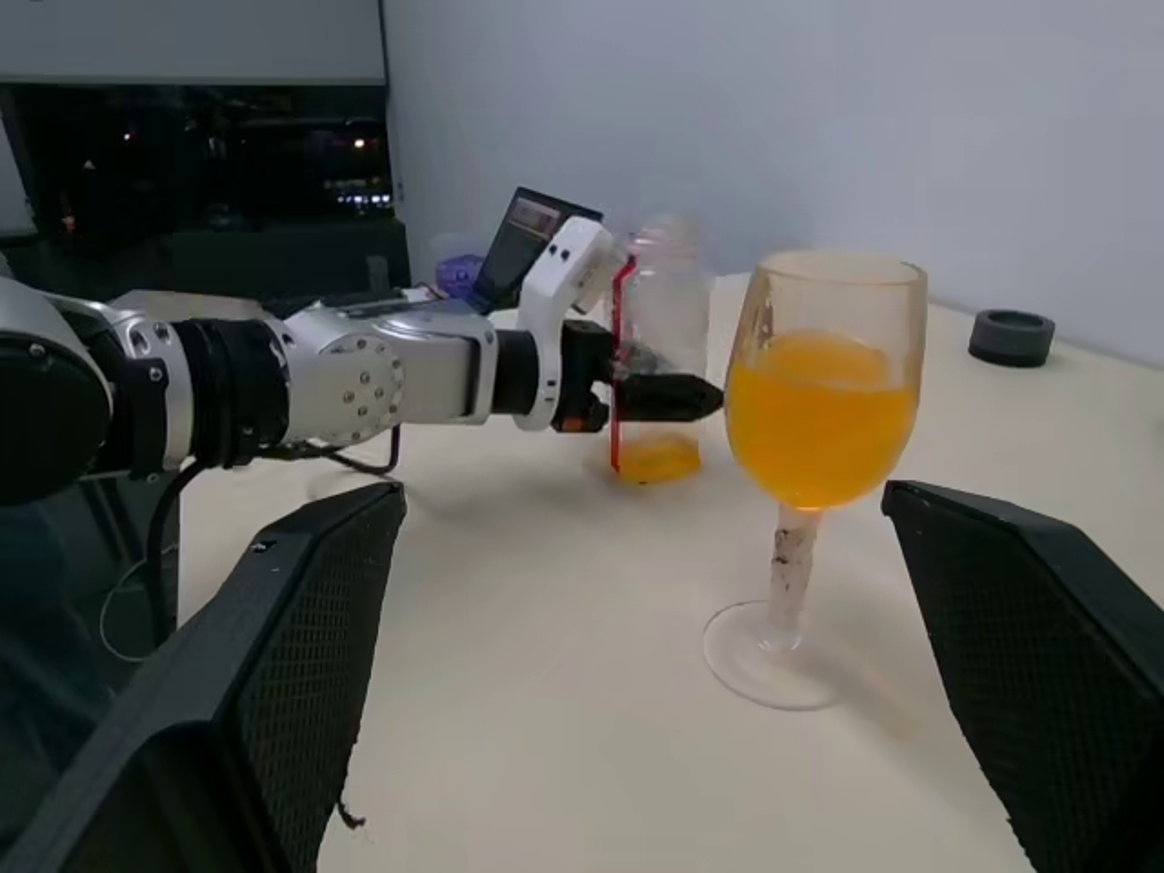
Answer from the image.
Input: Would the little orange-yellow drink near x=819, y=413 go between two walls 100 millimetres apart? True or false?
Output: True
